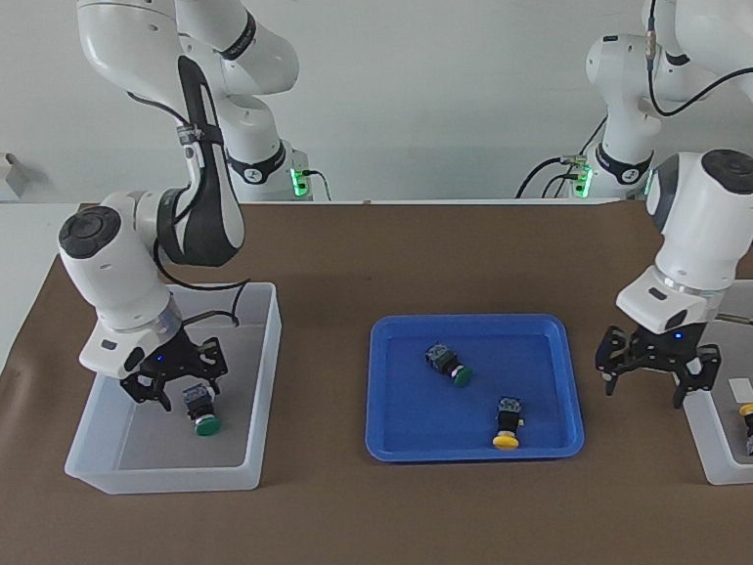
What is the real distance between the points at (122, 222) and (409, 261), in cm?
55.7
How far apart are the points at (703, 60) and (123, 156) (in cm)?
177.4
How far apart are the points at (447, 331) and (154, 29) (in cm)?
60.6
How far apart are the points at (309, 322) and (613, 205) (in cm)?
75.2
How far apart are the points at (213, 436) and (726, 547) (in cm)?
77.1
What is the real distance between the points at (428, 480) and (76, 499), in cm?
51.0
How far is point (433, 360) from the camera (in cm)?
100.3
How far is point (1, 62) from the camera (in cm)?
161.0
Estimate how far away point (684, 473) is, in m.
0.91
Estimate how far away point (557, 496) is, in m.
0.89
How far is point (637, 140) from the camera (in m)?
1.24
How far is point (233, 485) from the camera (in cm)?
87.4
